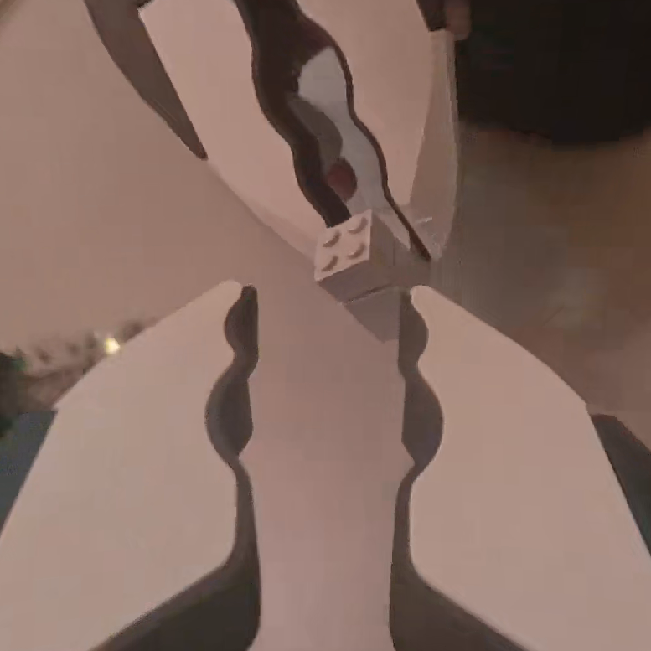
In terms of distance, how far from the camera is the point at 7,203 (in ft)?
1.266

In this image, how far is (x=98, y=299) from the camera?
32.1 centimetres

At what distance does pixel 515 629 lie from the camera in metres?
0.065

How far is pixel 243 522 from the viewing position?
76 millimetres

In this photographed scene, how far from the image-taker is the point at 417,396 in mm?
102

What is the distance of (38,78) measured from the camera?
438mm

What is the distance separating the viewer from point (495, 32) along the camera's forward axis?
0.278 metres

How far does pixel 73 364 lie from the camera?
29.8cm
